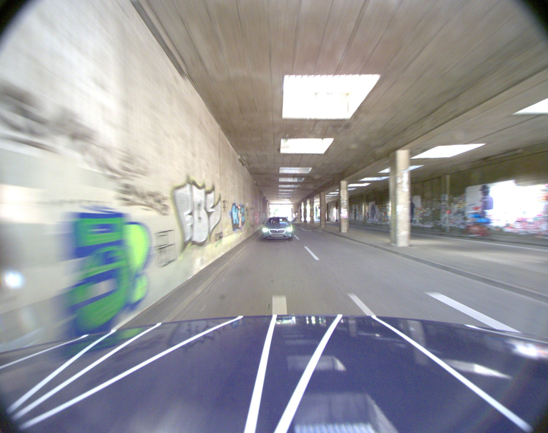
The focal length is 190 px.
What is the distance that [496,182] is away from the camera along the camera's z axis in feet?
38.5

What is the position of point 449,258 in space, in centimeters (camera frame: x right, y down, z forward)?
(593, 135, 655)

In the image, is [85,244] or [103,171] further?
[103,171]

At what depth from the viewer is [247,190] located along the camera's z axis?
13685 mm

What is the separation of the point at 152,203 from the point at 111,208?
0.84 meters

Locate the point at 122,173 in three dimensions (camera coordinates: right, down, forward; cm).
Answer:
(-211, -63, 267)

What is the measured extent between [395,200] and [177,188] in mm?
8188

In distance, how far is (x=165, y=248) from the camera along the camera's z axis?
365 cm

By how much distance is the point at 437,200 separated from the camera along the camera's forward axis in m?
16.1

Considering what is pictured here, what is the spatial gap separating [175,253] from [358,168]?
11217 millimetres

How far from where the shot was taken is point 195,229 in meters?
5.03

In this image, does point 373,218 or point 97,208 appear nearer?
point 97,208

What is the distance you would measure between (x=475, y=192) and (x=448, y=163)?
303 cm

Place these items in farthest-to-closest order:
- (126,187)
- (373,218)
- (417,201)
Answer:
1. (373,218)
2. (417,201)
3. (126,187)

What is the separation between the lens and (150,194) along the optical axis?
326cm

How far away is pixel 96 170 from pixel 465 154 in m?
15.3

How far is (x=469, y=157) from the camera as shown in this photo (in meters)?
11.1

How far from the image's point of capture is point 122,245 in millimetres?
2655

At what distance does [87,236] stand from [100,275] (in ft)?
1.65

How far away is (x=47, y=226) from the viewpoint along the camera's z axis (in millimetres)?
1790

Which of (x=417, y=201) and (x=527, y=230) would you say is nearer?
(x=527, y=230)

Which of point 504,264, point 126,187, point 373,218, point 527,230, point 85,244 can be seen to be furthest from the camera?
point 373,218

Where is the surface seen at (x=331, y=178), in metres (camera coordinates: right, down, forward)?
(4.84, -3.43, 16.43)
